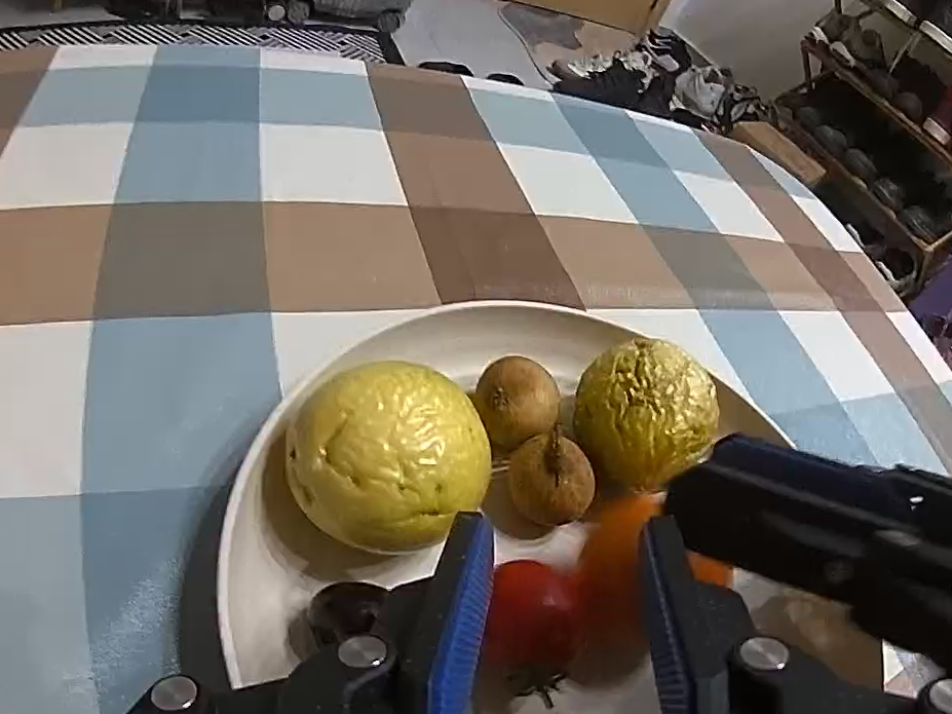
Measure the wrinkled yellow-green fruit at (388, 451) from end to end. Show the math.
Physical size ≈ 4.5 cm
Edges: (388, 362), (388, 552)
Size in pixels = 552 − 362 = 190 px
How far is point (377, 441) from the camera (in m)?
0.13
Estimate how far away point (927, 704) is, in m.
0.06
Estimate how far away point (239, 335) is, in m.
0.19
